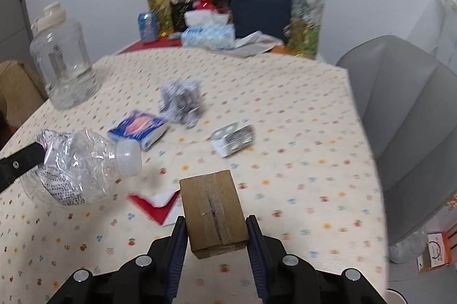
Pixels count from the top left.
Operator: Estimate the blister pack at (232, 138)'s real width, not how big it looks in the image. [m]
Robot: Looks like 0.052 meters.
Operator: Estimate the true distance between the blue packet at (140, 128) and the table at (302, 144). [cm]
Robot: About 20.9 centimeters, straight-line.
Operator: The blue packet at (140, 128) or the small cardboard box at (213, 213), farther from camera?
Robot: The blue packet is farther.
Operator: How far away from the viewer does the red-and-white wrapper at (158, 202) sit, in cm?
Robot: The camera is 20.9 centimeters from the red-and-white wrapper at (158, 202).
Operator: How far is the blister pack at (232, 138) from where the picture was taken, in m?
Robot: 0.230 meters, roughly.
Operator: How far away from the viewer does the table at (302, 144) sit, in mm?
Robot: I'd say 260 millimeters.
